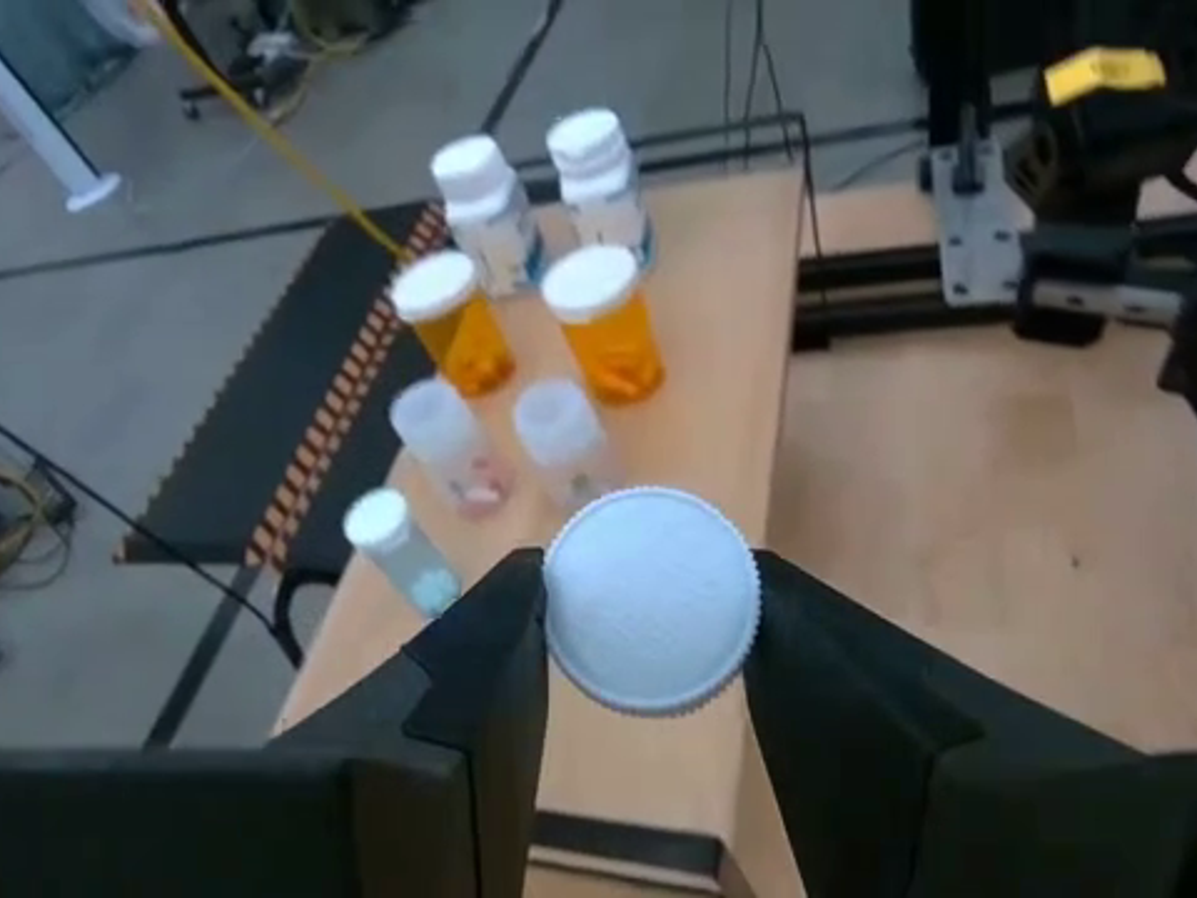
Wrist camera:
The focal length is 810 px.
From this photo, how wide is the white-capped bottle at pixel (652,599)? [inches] 0.9 inches
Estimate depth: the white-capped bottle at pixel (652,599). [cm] 9.1 centimeters
